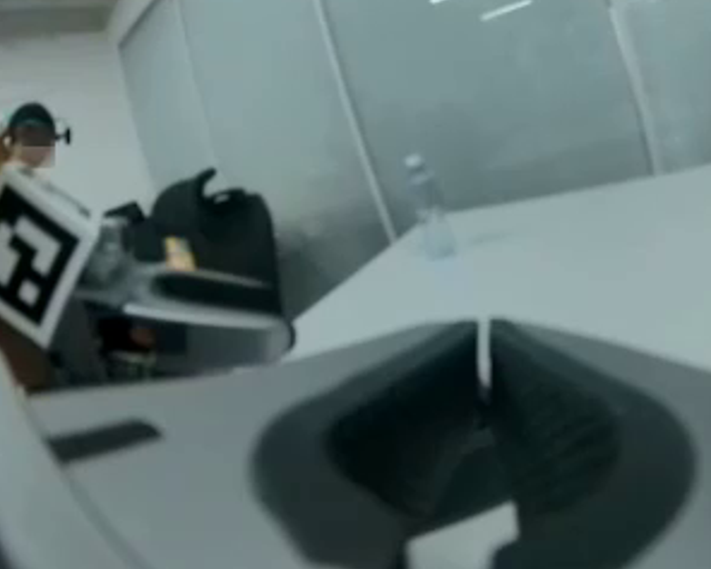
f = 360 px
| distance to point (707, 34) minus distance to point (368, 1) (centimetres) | -59 |
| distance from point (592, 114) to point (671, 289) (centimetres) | 78 |
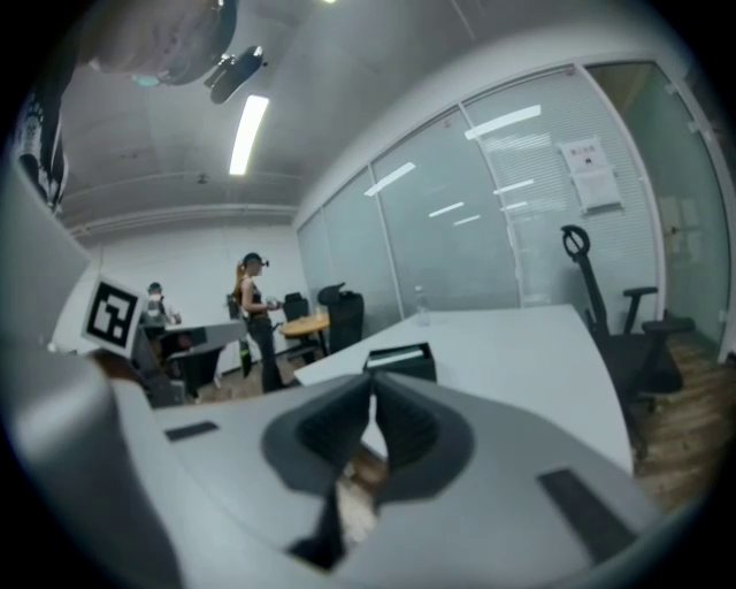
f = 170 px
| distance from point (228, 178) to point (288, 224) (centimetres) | 146 |
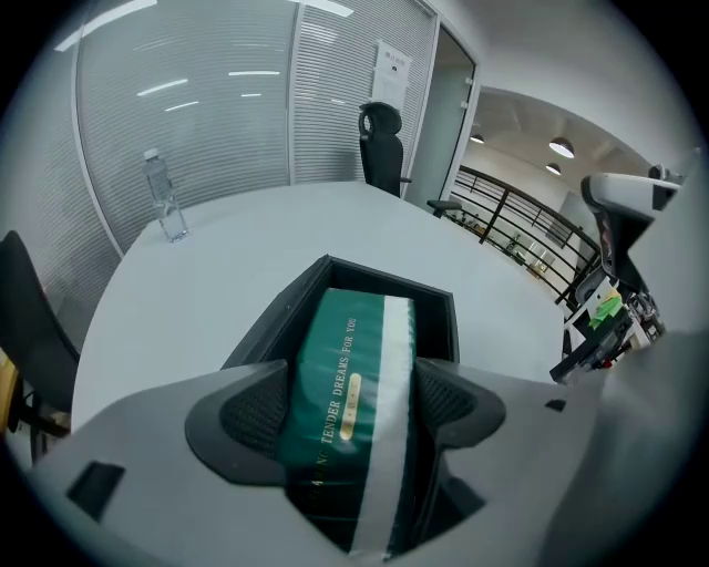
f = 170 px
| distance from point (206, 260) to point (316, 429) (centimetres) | 35 |
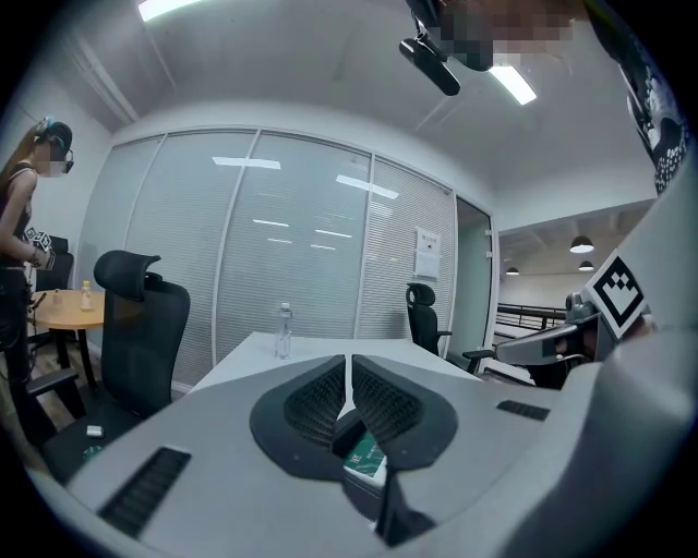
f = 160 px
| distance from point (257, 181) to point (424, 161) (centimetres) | 177 |
